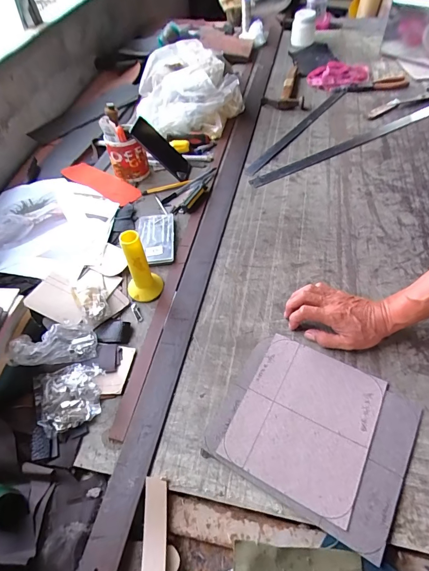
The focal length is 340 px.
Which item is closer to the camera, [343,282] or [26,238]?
[343,282]

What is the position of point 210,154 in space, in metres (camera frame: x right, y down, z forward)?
(-0.011, -0.325, 0.840)

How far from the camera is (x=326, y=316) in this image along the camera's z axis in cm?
48.3

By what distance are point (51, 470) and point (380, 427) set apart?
16.51 inches

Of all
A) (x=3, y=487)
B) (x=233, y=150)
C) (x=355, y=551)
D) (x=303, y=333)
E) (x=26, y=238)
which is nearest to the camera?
(x=355, y=551)

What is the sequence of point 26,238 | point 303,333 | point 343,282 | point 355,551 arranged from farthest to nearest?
point 26,238 > point 343,282 > point 303,333 > point 355,551

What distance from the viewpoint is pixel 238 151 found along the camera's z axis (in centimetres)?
84.0

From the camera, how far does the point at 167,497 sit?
0.410 m

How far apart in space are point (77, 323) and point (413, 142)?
0.852 meters

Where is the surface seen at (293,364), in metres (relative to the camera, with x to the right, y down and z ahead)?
(0.113, 0.114, 0.489)

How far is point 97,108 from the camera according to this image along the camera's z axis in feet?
3.348

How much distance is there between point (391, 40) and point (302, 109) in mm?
533

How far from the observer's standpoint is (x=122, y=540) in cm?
38.5

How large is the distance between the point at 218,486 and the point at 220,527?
0.041 metres

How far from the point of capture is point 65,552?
39.6cm

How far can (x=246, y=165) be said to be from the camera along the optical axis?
0.813 m

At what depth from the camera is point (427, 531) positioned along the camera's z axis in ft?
1.207

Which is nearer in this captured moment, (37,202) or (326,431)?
(326,431)

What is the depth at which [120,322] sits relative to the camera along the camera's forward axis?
542 millimetres

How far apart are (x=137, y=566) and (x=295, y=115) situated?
3.378ft

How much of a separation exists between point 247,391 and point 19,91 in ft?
3.231

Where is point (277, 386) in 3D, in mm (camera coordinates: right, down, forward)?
(87, 140, 473)
